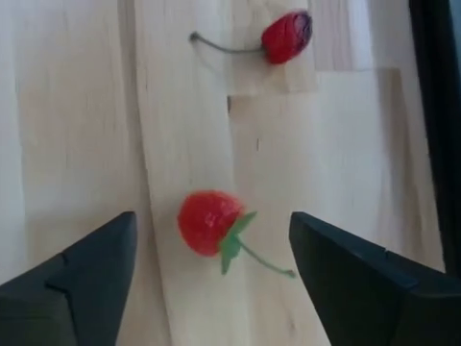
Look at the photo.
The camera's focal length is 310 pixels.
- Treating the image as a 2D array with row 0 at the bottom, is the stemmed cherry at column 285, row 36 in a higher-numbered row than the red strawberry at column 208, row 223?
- yes
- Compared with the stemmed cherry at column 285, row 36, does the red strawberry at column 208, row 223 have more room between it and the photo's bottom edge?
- no
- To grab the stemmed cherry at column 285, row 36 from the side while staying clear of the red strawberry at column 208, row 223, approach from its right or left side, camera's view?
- right
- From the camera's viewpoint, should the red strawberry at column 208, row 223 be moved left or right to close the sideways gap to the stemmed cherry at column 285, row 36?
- right
